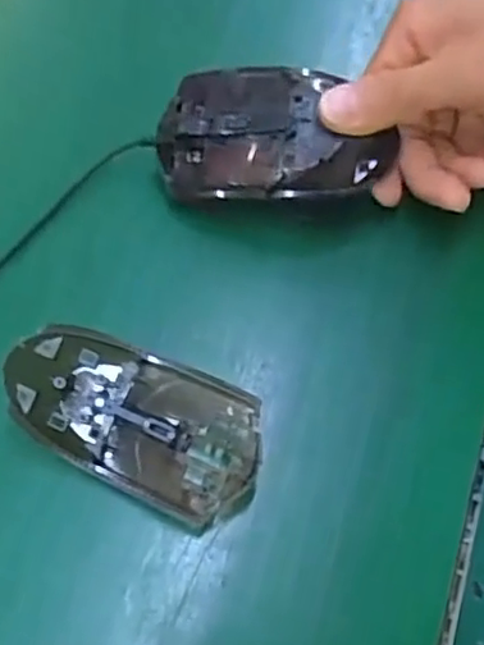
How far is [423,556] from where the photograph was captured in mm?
316

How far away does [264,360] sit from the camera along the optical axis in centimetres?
35.5

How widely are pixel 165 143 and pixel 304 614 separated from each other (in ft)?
0.774

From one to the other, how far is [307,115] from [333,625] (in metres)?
0.227

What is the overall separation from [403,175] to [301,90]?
0.219 feet

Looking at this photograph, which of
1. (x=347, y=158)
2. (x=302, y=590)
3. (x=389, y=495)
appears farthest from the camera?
(x=347, y=158)

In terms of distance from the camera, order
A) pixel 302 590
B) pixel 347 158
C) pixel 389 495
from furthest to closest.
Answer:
pixel 347 158 → pixel 389 495 → pixel 302 590

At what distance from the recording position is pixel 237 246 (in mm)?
386

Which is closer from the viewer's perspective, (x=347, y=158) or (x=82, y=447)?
(x=82, y=447)

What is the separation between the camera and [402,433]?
0.346 meters

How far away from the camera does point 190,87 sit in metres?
0.387

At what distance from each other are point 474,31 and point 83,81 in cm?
23.2

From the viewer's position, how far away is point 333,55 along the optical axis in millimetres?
464

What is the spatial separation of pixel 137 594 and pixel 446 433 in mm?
162

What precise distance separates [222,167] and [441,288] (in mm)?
126

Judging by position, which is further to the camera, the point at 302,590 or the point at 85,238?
the point at 85,238

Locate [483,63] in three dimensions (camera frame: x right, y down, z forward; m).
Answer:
(0.099, -0.105, 0.343)

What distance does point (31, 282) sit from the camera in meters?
0.371

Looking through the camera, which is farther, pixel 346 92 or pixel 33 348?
pixel 346 92

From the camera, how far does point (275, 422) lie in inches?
13.30

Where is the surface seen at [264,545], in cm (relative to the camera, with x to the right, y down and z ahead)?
(0.9, 9.6, 30.6)

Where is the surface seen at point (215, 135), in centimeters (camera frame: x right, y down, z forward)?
(-1.4, -8.6, 36.7)

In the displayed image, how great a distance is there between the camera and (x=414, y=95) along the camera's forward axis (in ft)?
1.136
